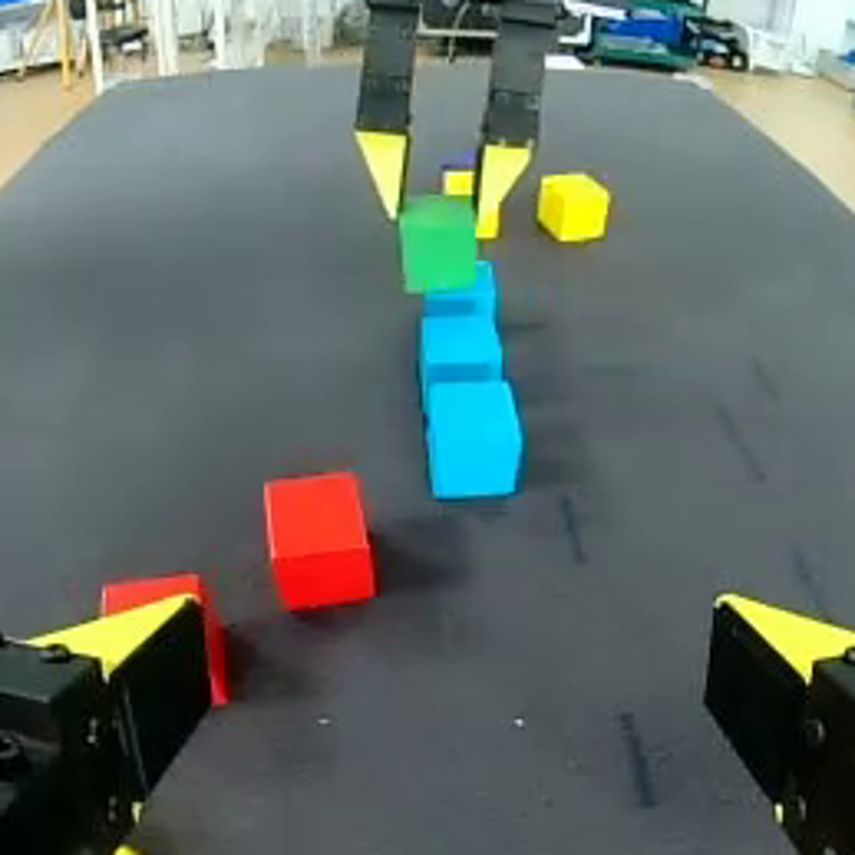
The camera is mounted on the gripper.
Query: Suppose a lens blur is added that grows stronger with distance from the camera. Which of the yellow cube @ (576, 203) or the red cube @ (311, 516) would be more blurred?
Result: the yellow cube
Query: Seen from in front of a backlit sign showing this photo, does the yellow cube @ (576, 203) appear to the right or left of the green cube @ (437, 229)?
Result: right
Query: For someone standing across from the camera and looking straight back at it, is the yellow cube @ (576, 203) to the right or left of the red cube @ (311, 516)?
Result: left
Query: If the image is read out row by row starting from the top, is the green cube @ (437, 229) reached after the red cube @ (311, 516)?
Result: no
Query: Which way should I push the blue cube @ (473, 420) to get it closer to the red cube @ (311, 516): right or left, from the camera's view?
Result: left
